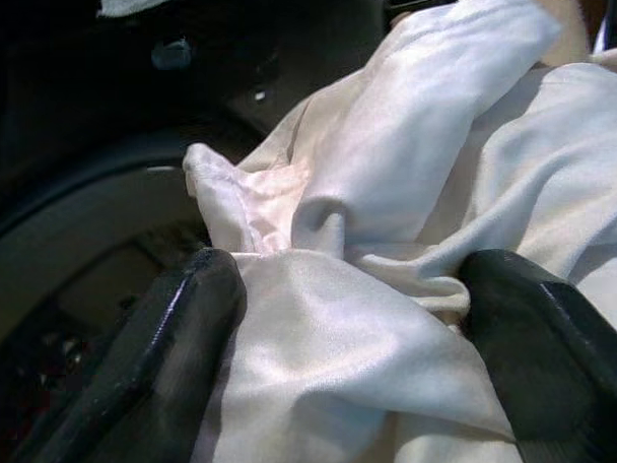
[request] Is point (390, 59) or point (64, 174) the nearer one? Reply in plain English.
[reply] Weighing point (390, 59) against point (64, 174) for camera distance, the nearer is point (390, 59).
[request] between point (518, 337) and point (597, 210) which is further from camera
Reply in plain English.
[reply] Looking at point (518, 337) and point (597, 210), the one further back is point (597, 210).
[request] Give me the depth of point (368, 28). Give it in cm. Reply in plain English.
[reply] Point (368, 28) has a depth from the camera of 21.7 cm.
